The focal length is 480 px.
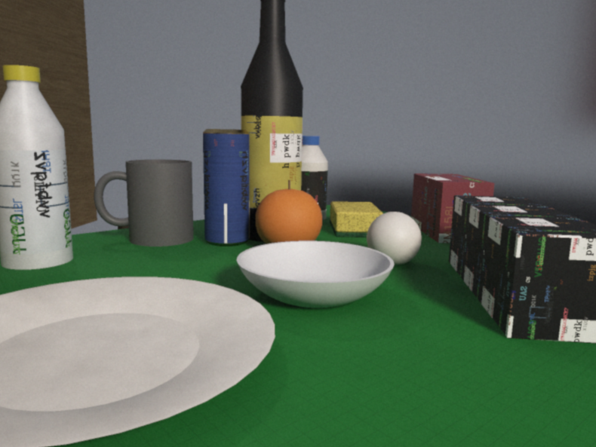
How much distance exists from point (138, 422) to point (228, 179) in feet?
1.212

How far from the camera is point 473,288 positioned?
0.411 metres

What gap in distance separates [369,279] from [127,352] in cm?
16.7

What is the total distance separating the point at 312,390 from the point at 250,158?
36.7cm

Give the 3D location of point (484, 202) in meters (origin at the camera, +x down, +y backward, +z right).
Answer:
(-0.020, -0.450, 0.175)

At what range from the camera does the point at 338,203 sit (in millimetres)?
691

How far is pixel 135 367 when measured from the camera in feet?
0.876

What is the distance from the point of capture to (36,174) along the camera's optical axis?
0.446 meters

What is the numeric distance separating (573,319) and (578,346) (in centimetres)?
1.7

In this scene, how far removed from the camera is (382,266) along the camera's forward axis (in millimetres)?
401

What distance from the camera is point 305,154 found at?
0.716 meters

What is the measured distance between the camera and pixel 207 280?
0.434 m

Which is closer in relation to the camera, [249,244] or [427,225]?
[249,244]

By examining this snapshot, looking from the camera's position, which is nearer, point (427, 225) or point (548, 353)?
point (548, 353)

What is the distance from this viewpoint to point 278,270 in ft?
1.413

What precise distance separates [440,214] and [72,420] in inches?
18.93

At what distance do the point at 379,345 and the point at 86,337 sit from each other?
0.186 metres

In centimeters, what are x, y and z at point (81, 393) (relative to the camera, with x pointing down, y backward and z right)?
(8.5, -24.1, -10.8)

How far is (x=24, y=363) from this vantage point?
269 millimetres

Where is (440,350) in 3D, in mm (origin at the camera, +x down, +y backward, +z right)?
(80, -303, 90)

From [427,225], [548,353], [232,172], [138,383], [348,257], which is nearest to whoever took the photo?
[138,383]

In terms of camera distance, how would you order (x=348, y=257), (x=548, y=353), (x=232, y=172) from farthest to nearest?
(x=232, y=172) > (x=348, y=257) > (x=548, y=353)

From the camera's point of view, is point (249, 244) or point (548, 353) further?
point (249, 244)
